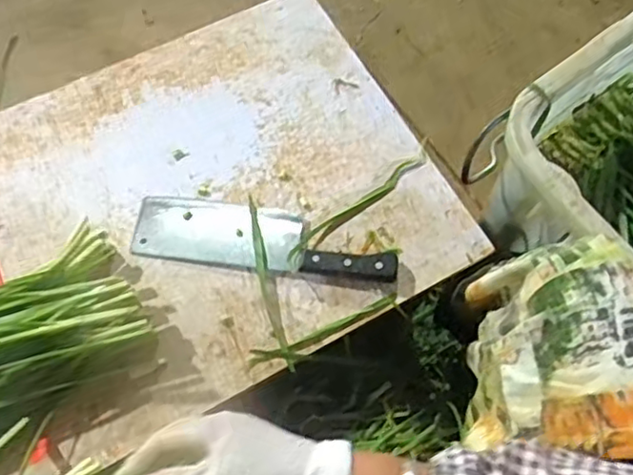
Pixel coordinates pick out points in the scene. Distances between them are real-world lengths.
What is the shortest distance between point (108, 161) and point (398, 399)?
405 millimetres

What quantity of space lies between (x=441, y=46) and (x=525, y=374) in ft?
2.502

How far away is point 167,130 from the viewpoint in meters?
0.727

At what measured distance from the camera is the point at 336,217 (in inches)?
27.33

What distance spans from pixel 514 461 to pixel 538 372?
5.68 inches

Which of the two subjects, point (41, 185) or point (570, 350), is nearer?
point (570, 350)

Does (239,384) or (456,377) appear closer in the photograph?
(239,384)

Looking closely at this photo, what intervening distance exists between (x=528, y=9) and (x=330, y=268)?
78.3 cm

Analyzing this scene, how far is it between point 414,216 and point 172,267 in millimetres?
258

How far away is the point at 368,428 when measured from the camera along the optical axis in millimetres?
675

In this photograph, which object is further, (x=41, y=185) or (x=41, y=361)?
(x=41, y=185)

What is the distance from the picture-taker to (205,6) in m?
1.180

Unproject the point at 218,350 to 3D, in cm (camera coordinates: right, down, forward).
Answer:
(-9.5, 11.0, 63.8)

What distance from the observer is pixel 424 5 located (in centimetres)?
117.0

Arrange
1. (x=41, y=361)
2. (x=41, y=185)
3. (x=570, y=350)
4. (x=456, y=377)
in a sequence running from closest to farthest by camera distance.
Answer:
1. (x=570, y=350)
2. (x=41, y=361)
3. (x=41, y=185)
4. (x=456, y=377)

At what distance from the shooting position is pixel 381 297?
0.654 m

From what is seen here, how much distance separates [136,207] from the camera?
69.3cm

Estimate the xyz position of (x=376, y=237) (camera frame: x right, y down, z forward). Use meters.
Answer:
(0.062, 0.000, 0.687)

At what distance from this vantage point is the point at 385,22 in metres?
1.170

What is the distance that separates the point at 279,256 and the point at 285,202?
0.205ft

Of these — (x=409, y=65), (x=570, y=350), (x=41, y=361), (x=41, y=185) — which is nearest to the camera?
(x=570, y=350)

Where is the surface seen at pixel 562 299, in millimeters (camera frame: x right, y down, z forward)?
(191, 48, 507)

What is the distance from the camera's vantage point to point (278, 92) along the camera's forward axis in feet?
2.441
